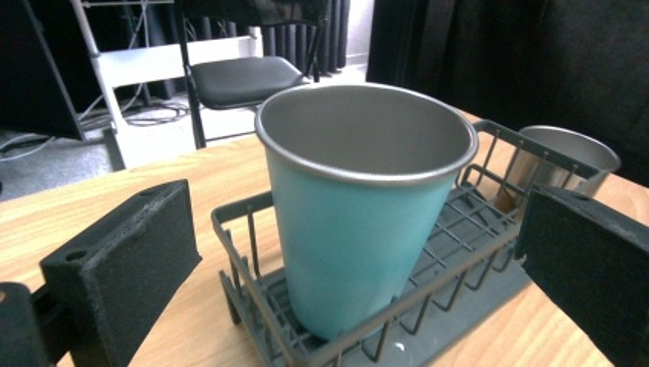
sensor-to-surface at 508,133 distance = 26.0 cm
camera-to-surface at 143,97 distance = 184.6 cm
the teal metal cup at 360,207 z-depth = 10.6 cm
